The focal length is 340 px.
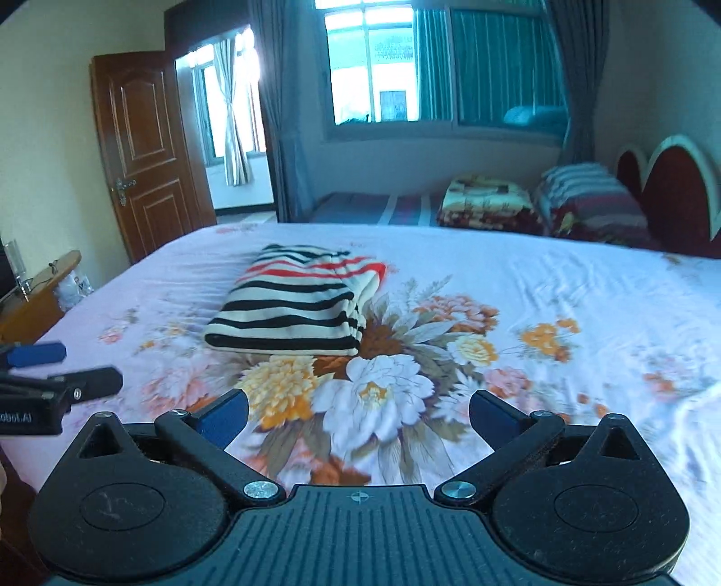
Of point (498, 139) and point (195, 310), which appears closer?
point (195, 310)

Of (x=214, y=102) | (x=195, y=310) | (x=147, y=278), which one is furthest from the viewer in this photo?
(x=214, y=102)

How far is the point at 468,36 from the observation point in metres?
1.49

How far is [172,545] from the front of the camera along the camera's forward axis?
38 millimetres

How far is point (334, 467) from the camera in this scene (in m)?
0.25

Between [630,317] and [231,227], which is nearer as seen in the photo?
[630,317]

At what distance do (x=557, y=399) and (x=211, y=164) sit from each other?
434.7 cm

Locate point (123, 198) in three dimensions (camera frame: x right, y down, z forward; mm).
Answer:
(-1514, -725, 1666)

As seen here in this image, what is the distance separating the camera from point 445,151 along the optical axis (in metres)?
1.84

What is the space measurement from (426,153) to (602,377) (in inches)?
74.52

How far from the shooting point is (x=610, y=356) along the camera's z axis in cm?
32.5

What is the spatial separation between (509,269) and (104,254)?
2217mm

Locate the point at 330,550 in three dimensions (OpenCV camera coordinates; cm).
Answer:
(-0.5, 3.8, 4.3)

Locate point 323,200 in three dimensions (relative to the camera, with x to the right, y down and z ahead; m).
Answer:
(-0.238, -0.723, 2.099)

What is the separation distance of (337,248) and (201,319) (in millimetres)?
303

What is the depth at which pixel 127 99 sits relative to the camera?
1449 millimetres

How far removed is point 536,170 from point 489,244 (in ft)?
5.29

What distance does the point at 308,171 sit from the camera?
6.707 ft

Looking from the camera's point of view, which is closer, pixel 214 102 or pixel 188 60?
pixel 188 60

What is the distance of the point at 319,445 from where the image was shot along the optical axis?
270mm

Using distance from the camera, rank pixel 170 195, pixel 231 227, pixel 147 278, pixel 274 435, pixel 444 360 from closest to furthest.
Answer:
pixel 274 435 → pixel 444 360 → pixel 147 278 → pixel 231 227 → pixel 170 195

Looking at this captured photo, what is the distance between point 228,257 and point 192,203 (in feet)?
6.64

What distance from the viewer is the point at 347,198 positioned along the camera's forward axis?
6.630ft
